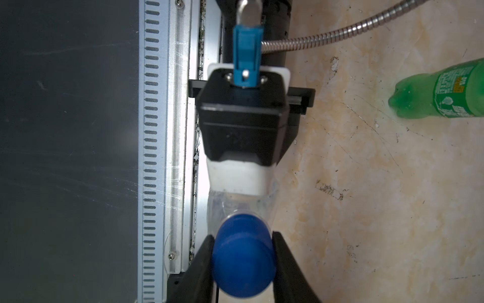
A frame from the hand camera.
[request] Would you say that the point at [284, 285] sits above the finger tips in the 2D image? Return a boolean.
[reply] false
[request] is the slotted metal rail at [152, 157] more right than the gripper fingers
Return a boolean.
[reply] false
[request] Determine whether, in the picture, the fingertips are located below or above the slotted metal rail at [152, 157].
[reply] below
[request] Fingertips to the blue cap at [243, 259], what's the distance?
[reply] 21mm
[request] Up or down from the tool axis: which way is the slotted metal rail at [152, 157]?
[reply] down
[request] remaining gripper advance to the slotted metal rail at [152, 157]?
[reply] 162mm
